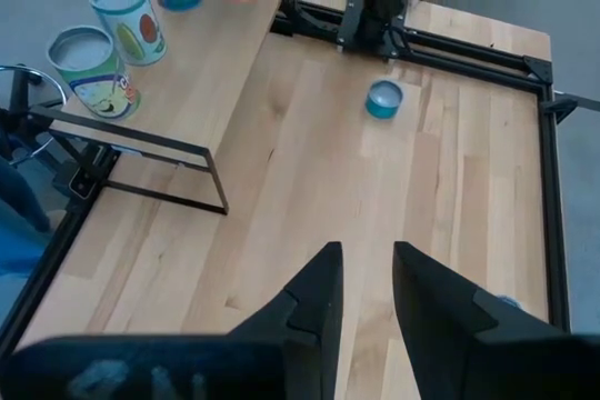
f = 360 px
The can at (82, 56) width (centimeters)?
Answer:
6.0
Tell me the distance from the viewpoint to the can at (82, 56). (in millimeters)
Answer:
374
